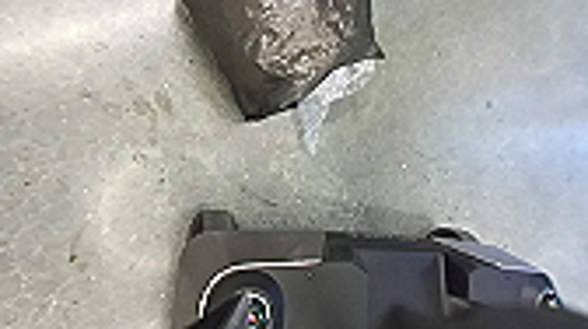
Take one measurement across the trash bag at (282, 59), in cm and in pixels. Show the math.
True size ~ 28.7 cm
Edge pixels: (215, 59), (379, 59)
Size in the image = 379 - 215 = 164 px
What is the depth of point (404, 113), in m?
0.83
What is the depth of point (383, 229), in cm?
82.0
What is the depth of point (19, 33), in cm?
54.0
